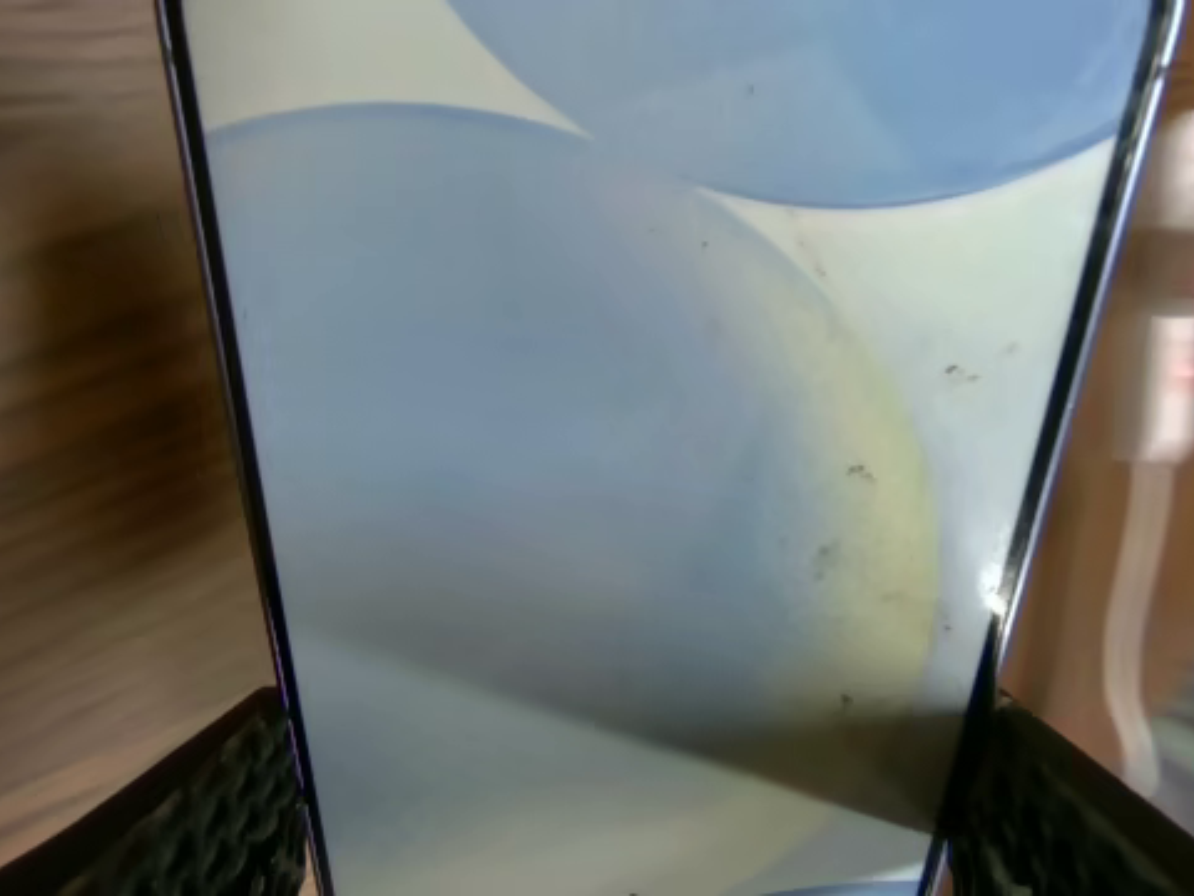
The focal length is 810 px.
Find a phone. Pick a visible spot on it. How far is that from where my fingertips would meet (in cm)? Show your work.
Where the fingertips would meet: at (588, 735), depth ~ 9.5 cm
Phone: at (657, 260), depth ~ 6.5 cm
Ahead = object depth - fingertip depth = 6.5 - 9.5 = -3.0 cm
Right of the fingertips ~ 0.6 cm
Down from the fingertips ~ -4.9 cm
Total distance = sqrt(ahead**2 + right**2 + down**2) = sqrt((-3.0)**2 + 0.6**2 + (-4.9)**2) = 5.8 cm
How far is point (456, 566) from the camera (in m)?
0.08
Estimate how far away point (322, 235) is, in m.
0.07
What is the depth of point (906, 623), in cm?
7.8
